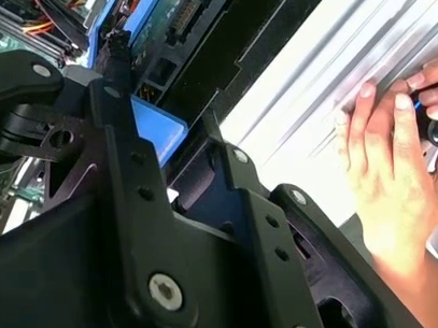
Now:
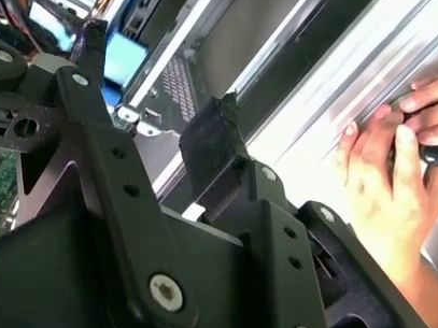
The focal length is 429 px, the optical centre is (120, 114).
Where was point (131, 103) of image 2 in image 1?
hidden
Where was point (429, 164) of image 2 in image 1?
out of view
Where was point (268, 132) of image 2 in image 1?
[274, 113]
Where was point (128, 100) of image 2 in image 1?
hidden
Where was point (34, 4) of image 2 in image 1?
out of view
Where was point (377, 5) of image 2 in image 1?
out of view
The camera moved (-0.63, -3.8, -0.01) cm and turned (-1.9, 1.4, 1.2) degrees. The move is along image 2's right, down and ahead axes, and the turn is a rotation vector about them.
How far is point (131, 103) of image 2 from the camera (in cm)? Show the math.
In image 1: hidden, so can't triangulate
Estimated depth ≈ 25.8 cm
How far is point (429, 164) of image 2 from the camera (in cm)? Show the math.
In image 1: out of view, so can't triangulate
Estimated depth ≈ 40.2 cm
